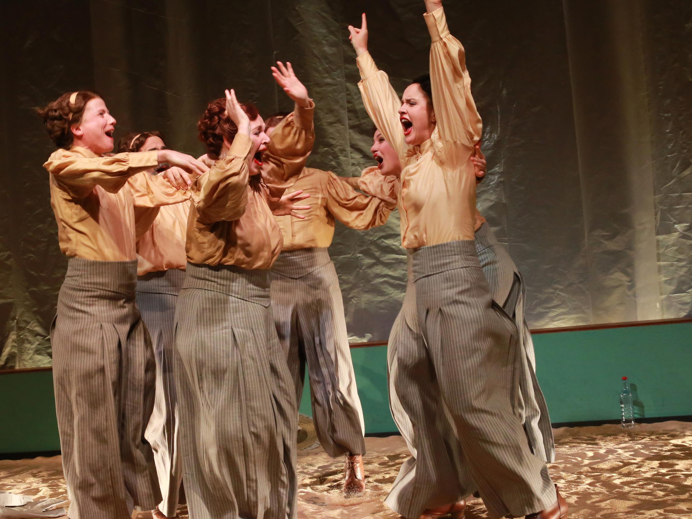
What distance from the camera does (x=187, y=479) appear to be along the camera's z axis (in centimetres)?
262

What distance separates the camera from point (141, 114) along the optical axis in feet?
18.1

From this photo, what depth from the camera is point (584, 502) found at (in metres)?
3.15

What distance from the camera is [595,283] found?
5102 millimetres

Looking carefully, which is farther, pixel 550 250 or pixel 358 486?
pixel 550 250

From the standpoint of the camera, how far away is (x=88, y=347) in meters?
2.73

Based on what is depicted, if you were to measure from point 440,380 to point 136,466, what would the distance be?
1055mm

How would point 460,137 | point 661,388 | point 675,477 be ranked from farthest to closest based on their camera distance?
point 661,388, point 675,477, point 460,137

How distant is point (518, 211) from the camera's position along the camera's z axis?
5232mm

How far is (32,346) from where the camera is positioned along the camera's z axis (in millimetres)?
5612

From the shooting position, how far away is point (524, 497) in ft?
8.79

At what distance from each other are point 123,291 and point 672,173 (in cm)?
347

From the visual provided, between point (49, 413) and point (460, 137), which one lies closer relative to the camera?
point (460, 137)

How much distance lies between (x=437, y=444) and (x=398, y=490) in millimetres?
226

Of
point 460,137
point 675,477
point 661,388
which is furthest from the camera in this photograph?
point 661,388

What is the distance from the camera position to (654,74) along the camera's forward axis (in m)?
5.12

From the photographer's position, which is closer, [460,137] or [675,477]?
[460,137]

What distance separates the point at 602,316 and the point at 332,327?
2.04 metres

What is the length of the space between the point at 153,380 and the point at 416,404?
0.90 metres

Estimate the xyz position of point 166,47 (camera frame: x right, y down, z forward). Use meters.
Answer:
(-1.15, -1.36, 5.53)

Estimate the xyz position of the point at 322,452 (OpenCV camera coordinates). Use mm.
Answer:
(-130, 1070, 4789)

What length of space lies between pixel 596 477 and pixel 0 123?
4.43 m

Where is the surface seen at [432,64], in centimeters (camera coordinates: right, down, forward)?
(27, -61, 276)
